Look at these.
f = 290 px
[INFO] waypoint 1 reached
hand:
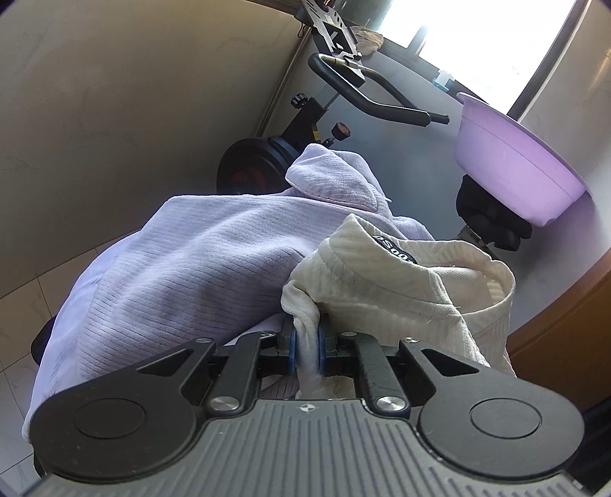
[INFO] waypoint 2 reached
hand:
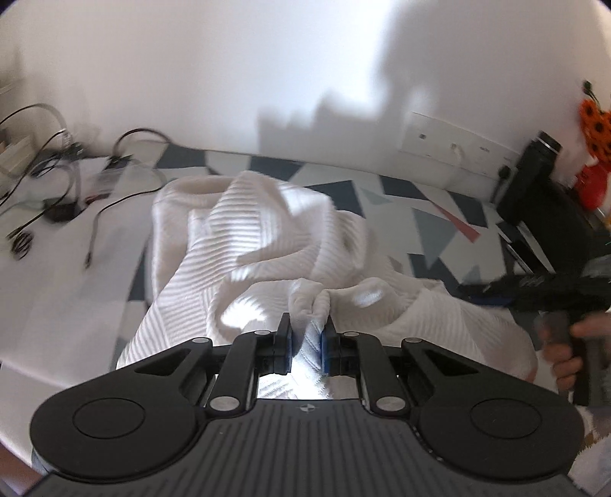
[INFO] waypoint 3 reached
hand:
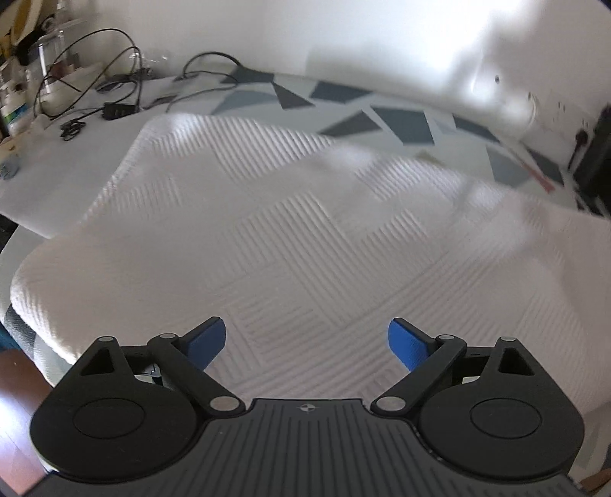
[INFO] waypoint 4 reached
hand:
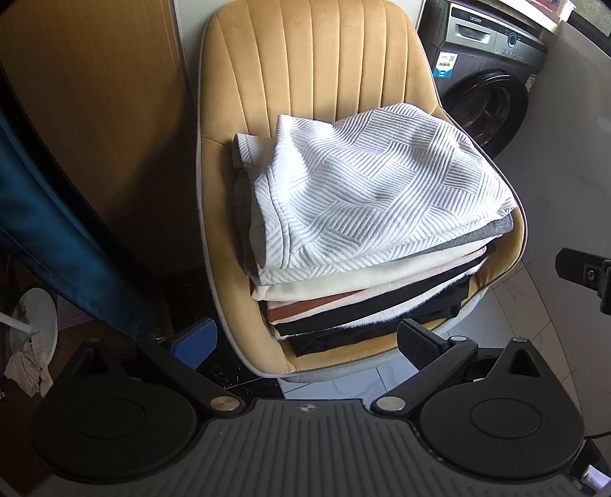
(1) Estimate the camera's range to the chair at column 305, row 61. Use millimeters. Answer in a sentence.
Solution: I'd say 427 millimeters.
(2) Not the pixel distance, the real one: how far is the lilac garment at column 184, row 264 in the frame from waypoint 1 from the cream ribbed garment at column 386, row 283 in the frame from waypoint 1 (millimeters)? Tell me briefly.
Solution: About 115 millimeters, straight-line.
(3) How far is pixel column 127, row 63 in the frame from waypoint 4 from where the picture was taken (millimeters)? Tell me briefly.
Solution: Approximately 331 millimeters.
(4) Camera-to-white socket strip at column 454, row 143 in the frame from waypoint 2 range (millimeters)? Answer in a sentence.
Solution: It's about 548 millimeters away.
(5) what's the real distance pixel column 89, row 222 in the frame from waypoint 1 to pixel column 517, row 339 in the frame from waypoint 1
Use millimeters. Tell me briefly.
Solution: Close to 1367 millimeters.
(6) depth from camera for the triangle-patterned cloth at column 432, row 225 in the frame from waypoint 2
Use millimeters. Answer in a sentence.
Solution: It's 514 millimeters away.
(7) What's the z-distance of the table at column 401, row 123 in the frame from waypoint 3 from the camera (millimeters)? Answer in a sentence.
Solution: I'd say 394 millimeters.
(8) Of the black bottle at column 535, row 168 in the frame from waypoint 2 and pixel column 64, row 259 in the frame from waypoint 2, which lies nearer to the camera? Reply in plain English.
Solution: Pixel column 64, row 259 in the frame from waypoint 2, I think.
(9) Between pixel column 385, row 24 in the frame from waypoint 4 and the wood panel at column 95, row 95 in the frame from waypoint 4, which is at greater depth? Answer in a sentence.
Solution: I think pixel column 385, row 24 in the frame from waypoint 4.
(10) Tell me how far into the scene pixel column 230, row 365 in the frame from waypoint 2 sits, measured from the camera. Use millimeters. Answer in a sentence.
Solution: I'd estimate 79 millimeters.
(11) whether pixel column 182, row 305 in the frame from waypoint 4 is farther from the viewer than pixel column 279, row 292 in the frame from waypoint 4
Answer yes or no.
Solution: Yes.
